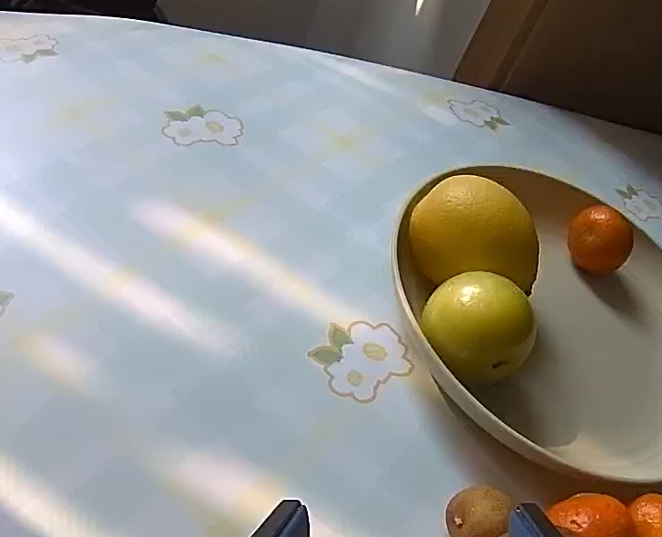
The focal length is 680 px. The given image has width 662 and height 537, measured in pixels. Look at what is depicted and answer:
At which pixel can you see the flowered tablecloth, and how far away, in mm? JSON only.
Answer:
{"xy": [10, 288], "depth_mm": 260}

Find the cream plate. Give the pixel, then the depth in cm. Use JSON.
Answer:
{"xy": [646, 414], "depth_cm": 31.0}

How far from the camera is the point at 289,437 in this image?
0.252 meters

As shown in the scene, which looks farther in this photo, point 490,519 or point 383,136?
point 383,136

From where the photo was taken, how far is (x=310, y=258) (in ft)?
1.051

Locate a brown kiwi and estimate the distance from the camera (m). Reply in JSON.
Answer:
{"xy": [478, 519], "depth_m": 0.224}

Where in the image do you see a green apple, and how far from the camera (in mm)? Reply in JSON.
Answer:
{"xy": [479, 326], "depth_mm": 261}

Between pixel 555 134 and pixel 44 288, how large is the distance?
380mm

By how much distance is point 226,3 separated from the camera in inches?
43.37

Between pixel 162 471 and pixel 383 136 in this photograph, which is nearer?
pixel 162 471

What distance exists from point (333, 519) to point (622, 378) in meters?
0.179

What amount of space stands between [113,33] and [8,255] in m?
0.209

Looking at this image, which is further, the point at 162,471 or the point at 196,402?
the point at 196,402

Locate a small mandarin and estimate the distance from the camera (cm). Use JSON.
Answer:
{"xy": [600, 238], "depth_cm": 35.3}

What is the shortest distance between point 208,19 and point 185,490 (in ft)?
3.419

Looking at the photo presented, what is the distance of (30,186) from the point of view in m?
0.302

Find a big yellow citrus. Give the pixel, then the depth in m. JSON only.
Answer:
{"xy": [473, 229], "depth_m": 0.293}

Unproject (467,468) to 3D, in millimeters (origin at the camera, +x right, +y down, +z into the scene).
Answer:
(55, 81, 263)

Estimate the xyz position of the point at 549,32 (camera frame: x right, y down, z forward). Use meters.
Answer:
(0.172, -0.199, 0.514)

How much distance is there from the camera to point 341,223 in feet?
1.125

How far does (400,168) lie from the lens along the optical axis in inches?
15.50

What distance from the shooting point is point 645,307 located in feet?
1.200

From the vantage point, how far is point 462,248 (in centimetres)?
29.3
